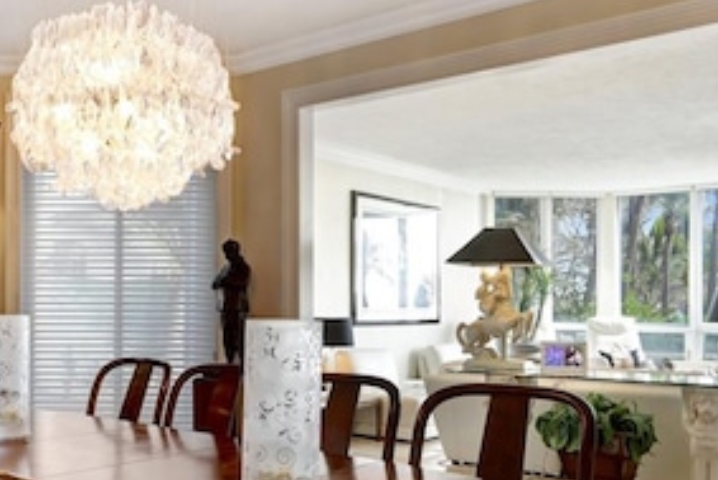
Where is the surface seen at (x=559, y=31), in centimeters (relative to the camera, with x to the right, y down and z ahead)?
(80, -86, 367)

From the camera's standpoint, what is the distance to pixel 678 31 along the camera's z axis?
3476 millimetres

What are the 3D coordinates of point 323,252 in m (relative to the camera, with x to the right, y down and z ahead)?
(-0.36, 0.13, 7.40)

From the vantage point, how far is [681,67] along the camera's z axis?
5.21 meters

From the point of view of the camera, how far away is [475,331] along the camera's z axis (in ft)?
18.8

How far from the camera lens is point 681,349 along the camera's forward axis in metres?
9.73

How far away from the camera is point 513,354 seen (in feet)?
23.6

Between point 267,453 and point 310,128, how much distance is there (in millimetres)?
3060

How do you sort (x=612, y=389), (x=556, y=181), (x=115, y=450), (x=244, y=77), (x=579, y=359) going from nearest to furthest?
(x=115, y=450) < (x=244, y=77) < (x=612, y=389) < (x=579, y=359) < (x=556, y=181)

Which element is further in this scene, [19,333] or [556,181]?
[556,181]

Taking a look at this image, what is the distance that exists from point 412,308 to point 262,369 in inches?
278

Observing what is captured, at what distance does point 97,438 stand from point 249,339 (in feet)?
3.30

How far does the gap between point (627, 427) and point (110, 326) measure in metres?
3.15

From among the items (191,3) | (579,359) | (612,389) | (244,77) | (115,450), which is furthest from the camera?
(579,359)

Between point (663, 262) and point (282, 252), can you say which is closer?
point (282, 252)

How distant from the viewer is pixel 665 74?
5.37 metres

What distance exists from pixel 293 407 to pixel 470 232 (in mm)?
8574

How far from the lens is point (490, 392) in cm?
214

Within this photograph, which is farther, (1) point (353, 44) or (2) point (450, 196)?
(2) point (450, 196)

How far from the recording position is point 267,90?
4461mm

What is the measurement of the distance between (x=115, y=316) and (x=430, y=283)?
5.18m

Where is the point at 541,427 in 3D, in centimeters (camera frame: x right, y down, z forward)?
(111, 121, 533)

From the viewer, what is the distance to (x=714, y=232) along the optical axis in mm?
9706
